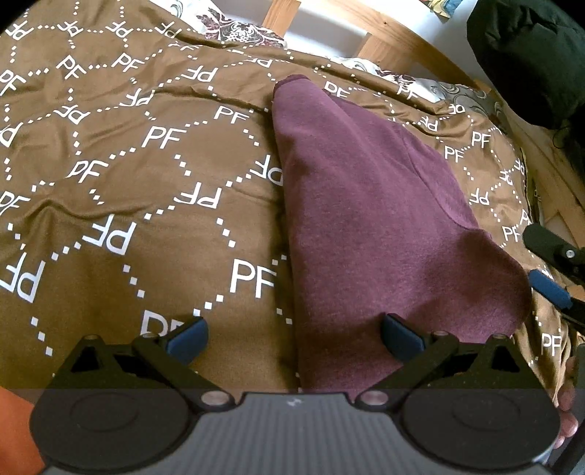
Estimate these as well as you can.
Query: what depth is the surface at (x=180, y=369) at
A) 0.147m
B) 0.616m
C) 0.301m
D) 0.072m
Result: D
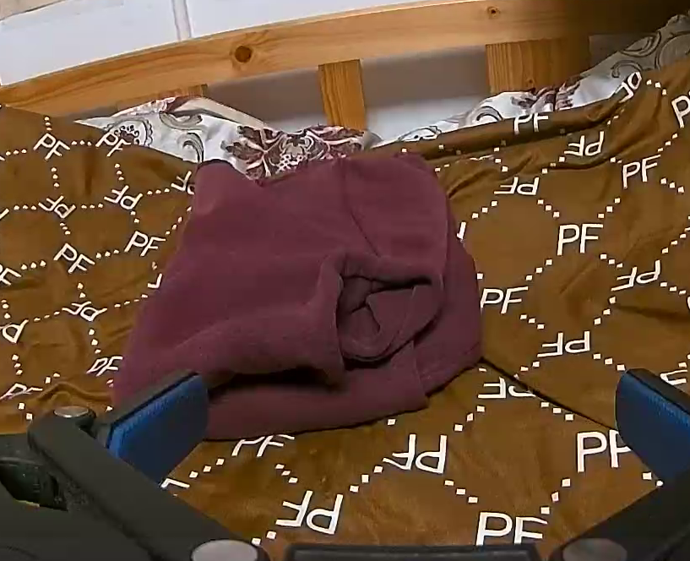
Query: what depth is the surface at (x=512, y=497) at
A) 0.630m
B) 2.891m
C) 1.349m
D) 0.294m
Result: D
